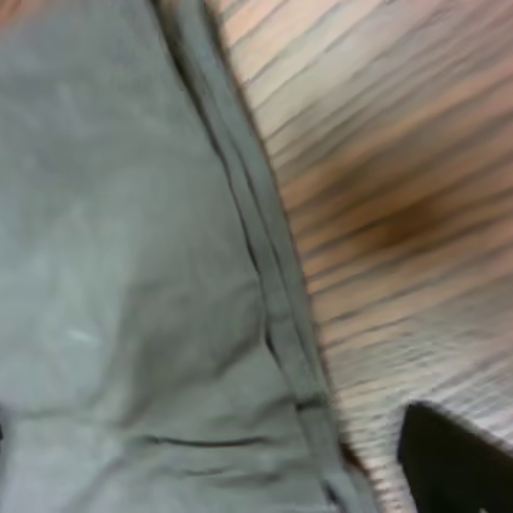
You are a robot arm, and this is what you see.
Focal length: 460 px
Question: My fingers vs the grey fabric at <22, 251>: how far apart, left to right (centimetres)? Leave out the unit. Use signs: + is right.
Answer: -6.7

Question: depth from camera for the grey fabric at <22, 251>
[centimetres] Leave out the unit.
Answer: 17.2

